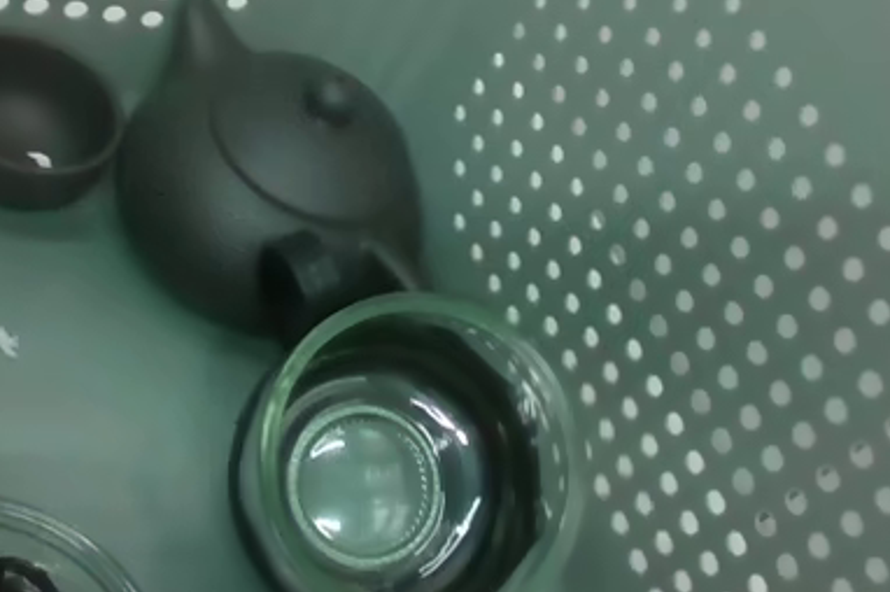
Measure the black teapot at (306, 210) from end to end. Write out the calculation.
Real span ~ 7.9 cm
Opposite edges: (134, 116), (418, 271)
Span in pixels = sqrt((418 - 134)**2 + (271 - 116)**2) = 324 px
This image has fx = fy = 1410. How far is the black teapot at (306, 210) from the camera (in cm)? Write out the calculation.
Depth = focal length * real span / span in pixels = 1410 * 7.9 / 324 = 34.4 cm
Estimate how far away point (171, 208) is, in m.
0.332
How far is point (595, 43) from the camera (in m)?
0.313
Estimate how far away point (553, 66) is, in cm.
32.3
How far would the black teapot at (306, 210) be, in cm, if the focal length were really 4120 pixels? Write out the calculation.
Depth = focal length * real span / span in pixels = 4120 * 7.9 / 324 = 100.5 cm
